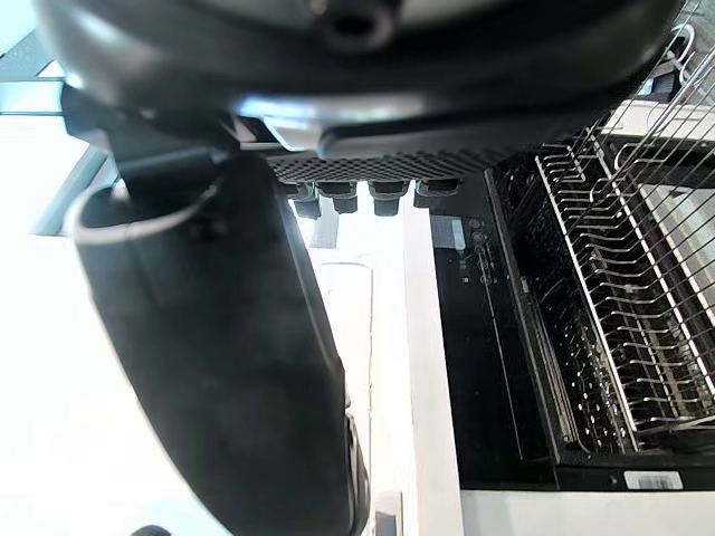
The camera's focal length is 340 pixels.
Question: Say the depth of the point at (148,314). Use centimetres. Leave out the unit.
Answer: 5.1

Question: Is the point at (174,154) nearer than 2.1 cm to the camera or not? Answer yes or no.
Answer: no

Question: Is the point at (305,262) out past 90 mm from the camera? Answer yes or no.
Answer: no

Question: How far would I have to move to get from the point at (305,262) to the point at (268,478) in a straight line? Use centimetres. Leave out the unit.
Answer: 4.3

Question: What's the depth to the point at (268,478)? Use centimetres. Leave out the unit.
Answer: 6.6

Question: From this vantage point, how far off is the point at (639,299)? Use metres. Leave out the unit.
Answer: 0.441

